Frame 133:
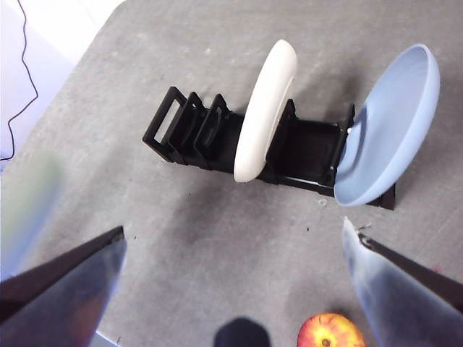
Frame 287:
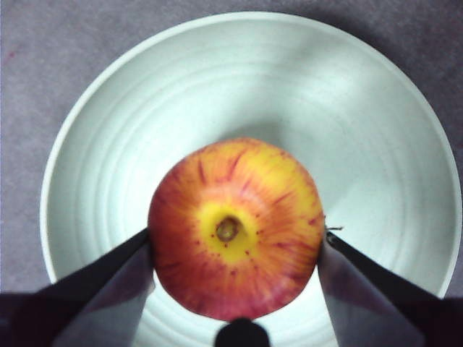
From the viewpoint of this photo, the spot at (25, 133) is 17.4 centimeters away.
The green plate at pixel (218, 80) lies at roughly 16.3 centimeters from the camera.
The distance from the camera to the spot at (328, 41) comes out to 14.6 centimeters.
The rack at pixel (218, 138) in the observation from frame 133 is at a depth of 57.4 centimeters.
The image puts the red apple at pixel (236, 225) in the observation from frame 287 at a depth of 11.1 centimeters.
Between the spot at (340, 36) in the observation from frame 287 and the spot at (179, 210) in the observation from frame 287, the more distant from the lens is the spot at (340, 36) in the observation from frame 287.
